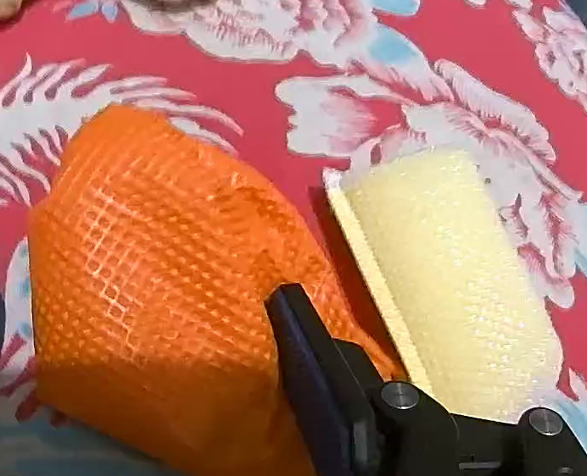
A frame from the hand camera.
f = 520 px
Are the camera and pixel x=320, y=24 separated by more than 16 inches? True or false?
false
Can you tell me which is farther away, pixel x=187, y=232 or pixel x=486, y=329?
pixel x=486, y=329
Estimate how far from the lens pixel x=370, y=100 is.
7.6 inches
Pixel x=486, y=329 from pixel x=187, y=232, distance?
3.3 inches
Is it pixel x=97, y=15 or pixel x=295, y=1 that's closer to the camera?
pixel x=97, y=15
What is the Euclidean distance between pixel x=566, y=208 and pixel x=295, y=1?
5.8 inches
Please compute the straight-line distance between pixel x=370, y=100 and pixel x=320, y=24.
1.7 inches
